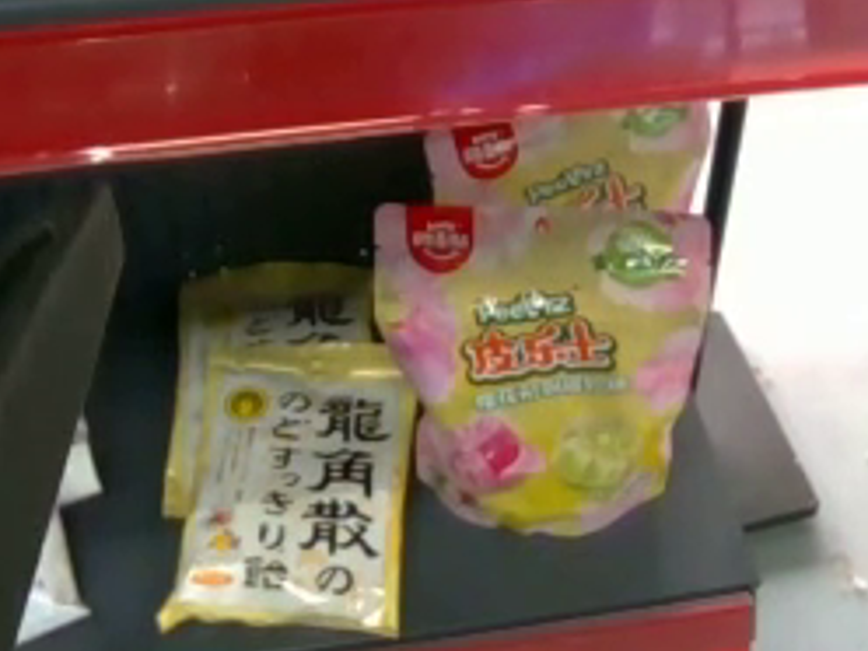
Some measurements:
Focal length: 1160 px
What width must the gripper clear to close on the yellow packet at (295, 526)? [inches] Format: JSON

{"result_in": 4.7}

